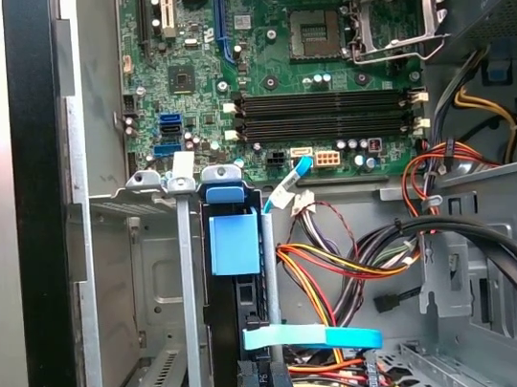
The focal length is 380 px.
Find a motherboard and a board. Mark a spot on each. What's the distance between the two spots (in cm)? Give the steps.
Motherboard: at (258, 85), depth ~ 30.8 cm
Board: at (252, 19), depth ~ 30.9 cm
Gap in the image plane ~ 5.6 cm
Depth gap = 30.9 - 30.8 = 0.1 cm
Distance = sqrt(gap in the image plane**2 + depth gap**2) = sqrt(5.6**2 + 0.1**2) = 5.6 cm
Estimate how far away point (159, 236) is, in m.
0.321
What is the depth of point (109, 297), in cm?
25.1
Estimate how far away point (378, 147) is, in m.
0.303
